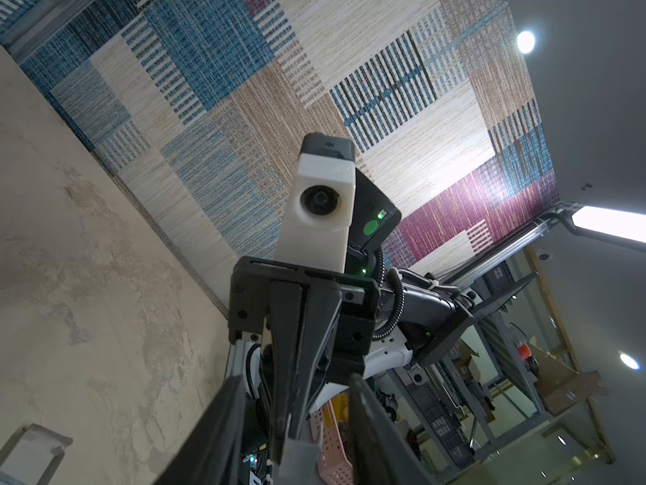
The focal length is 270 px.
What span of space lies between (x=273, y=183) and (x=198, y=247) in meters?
0.249

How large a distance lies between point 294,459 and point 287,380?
28 mm

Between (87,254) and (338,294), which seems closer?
(338,294)

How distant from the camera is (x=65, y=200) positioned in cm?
38.8

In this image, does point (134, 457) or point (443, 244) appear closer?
point (134, 457)

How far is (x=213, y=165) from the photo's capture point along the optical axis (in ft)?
2.037

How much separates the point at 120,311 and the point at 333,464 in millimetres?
586

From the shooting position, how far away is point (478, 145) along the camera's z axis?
719 millimetres

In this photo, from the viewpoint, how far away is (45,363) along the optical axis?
0.255 m

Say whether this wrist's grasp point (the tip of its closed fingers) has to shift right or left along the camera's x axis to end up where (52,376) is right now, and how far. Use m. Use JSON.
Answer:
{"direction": "left", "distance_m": 0.270}

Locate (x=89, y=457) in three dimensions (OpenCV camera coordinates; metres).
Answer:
(-0.234, 0.201, 0.253)

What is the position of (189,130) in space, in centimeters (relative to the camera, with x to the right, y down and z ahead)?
(-31.2, -24.3, 59.0)

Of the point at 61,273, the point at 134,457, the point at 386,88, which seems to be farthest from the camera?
the point at 386,88

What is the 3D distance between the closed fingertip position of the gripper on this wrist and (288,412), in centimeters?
3.1

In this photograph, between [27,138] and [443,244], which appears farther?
[443,244]

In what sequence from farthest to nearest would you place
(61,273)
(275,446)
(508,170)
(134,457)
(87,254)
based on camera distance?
(508,170), (87,254), (61,273), (134,457), (275,446)

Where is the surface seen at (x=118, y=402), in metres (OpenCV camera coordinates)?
(-0.249, 0.182, 0.309)

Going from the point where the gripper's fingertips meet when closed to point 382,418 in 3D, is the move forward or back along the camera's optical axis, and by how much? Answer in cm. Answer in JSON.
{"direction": "back", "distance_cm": 2.2}

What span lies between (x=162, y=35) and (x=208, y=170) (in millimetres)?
275

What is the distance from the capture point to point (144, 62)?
0.537 meters

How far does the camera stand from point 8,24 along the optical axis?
1.437ft

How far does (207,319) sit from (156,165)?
1.176 ft

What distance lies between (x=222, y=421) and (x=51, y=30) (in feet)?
2.655

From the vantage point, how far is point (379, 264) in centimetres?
28.8

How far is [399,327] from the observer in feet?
1.585

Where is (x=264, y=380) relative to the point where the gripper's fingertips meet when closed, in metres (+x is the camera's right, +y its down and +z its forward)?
(-0.025, 0.029, 0.067)

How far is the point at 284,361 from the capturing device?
0.134 m
